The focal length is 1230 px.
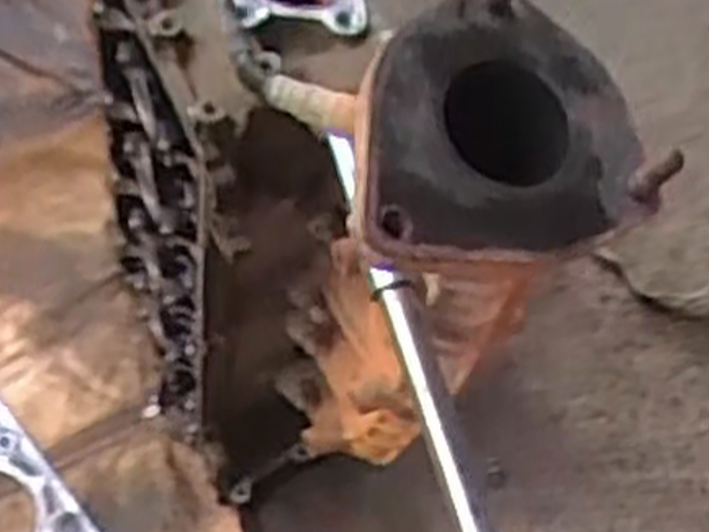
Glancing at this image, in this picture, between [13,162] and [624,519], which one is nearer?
[624,519]

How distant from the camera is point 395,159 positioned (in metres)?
0.442

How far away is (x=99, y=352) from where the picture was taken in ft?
2.775

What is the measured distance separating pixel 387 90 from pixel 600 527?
1.465 ft

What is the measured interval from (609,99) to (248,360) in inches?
12.88

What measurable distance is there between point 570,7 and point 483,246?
23.25 inches

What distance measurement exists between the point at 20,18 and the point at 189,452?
426 mm

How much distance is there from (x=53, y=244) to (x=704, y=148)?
0.480 metres

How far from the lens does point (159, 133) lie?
594 mm

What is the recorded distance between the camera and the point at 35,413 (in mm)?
823

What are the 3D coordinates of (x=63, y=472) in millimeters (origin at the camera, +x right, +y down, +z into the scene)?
(-192, 136, 795)

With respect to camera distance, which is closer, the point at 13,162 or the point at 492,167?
the point at 492,167

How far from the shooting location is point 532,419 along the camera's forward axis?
83.4 centimetres

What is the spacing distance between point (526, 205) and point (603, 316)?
1.392 feet

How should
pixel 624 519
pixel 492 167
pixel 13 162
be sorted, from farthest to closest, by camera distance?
1. pixel 13 162
2. pixel 624 519
3. pixel 492 167

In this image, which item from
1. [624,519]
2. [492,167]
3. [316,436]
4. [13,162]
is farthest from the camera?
[13,162]

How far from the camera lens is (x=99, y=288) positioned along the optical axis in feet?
2.875

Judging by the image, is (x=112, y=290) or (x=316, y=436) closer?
(x=316, y=436)

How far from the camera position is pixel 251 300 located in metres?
0.682

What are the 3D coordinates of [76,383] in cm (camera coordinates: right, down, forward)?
(-19.1, 8.1, 82.9)

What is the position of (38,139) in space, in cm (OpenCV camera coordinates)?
(-24.5, -9.8, 94.1)

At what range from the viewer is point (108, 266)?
2.883 ft

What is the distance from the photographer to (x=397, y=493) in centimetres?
78.6
